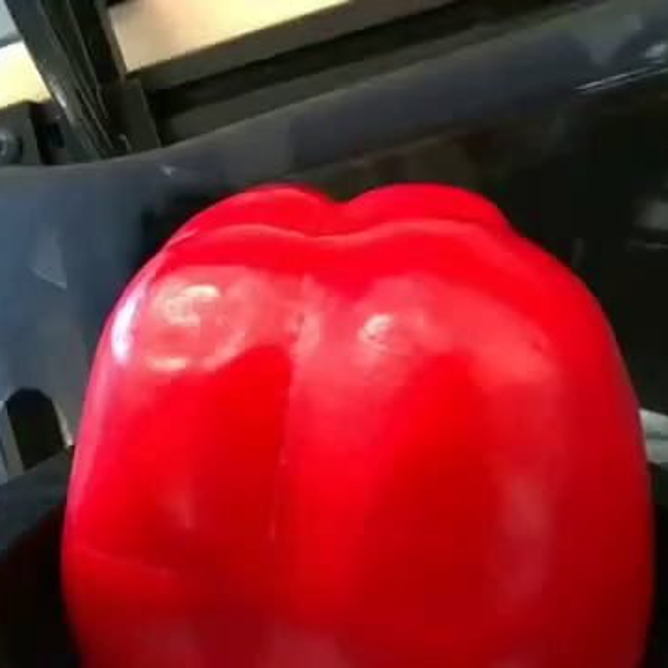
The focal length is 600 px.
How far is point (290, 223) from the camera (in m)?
0.081
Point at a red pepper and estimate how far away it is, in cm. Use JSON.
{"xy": [359, 494], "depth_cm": 6.1}
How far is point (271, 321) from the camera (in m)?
0.066
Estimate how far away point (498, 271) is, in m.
0.067
